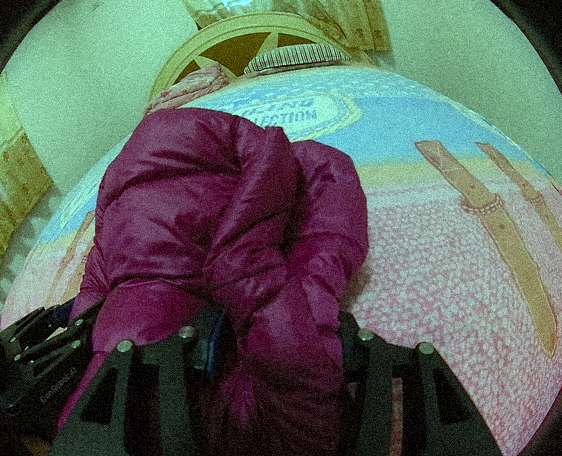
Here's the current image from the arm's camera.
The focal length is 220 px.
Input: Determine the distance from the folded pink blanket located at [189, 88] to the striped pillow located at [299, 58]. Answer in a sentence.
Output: The real-world distance between the folded pink blanket located at [189, 88] and the striped pillow located at [299, 58] is approximately 67.4 centimeters.
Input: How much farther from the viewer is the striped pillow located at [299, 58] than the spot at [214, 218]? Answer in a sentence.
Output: How much farther the striped pillow located at [299, 58] is than the spot at [214, 218] from the camera: 80.8 centimeters.
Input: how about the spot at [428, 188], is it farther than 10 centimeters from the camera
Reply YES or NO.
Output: YES
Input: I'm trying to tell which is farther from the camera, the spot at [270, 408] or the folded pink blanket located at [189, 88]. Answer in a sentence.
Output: For the spot at [270, 408] versus the folded pink blanket located at [189, 88], the deeper object is the folded pink blanket located at [189, 88].
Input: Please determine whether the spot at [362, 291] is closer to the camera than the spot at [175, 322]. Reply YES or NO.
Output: NO
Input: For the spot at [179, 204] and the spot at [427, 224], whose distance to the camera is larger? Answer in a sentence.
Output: Given the spot at [179, 204] and the spot at [427, 224], the farther one from the lens is the spot at [427, 224].
